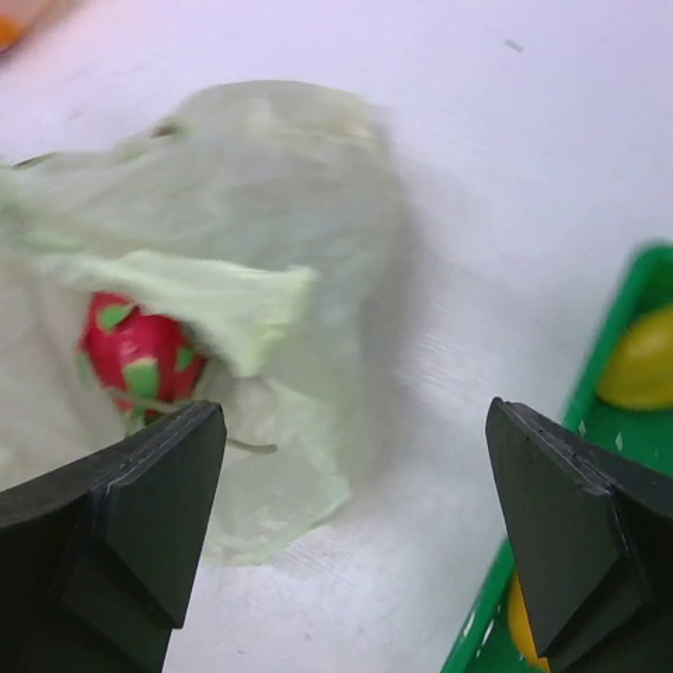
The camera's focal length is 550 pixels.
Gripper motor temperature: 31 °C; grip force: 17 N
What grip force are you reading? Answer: 17 N
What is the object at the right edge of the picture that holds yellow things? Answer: A green tray
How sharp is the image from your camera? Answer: It is somewhat soft and blurry, with little fine detail.
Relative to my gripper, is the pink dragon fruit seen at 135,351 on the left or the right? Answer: Left
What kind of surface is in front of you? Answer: It is a plain, whitish flat surface.
